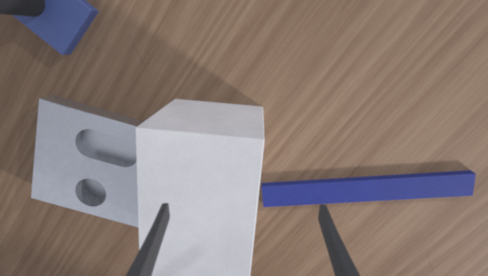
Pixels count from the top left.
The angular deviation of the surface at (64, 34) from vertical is 90°.
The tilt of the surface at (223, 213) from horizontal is 0°.
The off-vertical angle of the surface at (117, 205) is 90°.
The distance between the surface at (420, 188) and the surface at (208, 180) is 17 cm.
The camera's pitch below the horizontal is 72°.
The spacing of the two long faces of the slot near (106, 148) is 2 cm.
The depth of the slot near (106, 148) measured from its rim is 1 cm.
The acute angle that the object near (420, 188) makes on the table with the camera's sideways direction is 5°.
